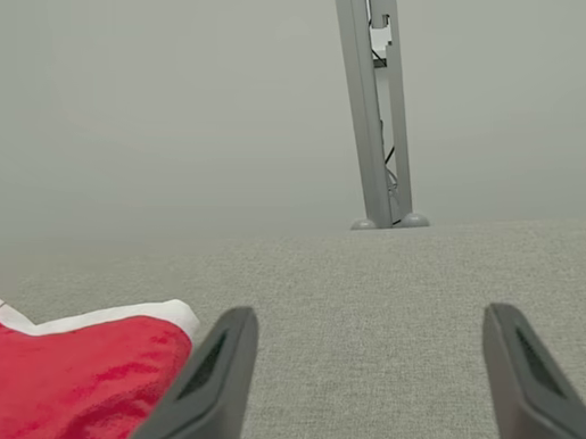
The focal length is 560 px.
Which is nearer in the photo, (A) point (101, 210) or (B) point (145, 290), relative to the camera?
(B) point (145, 290)

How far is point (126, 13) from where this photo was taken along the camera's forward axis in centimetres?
74.9

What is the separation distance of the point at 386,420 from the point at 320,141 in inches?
21.10

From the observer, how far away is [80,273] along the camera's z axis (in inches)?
19.82

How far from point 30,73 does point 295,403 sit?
2.269 ft

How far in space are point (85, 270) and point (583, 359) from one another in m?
0.41

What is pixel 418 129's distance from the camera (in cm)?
73.5

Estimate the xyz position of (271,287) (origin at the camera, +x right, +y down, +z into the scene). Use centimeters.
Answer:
(-1.6, 5.0, 41.4)

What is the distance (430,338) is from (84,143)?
2.178ft

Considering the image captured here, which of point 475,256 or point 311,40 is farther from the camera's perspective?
point 311,40

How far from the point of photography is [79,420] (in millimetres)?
259

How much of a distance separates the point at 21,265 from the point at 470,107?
533mm

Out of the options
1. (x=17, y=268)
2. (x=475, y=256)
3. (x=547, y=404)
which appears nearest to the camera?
(x=547, y=404)

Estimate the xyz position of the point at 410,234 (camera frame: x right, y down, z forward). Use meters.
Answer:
(0.098, 0.013, 0.467)

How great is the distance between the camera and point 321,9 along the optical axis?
694mm

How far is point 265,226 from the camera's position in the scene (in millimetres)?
838

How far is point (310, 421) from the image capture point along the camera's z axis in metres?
0.28

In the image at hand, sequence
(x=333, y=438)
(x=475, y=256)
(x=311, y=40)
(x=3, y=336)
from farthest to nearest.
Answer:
(x=311, y=40)
(x=475, y=256)
(x=3, y=336)
(x=333, y=438)

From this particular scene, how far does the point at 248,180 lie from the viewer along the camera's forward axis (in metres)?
0.81

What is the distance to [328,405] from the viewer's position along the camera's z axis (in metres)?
0.28

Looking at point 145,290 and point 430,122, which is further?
point 430,122

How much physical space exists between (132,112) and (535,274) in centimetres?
60.6

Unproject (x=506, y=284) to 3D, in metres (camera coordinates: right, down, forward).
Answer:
(0.143, 0.043, 0.363)
